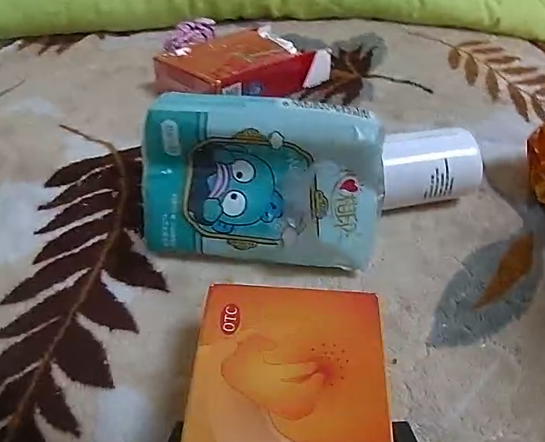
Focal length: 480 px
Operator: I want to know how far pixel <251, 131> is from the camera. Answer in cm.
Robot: 14.7 centimetres
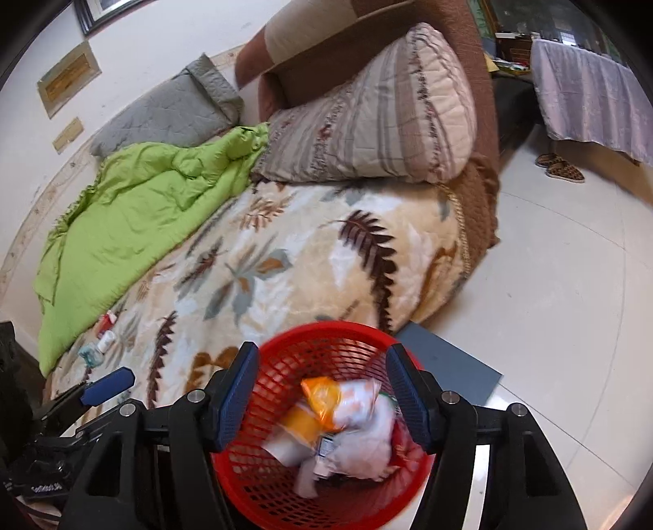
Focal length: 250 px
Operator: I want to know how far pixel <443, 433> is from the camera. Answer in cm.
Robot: 6.1 centimetres
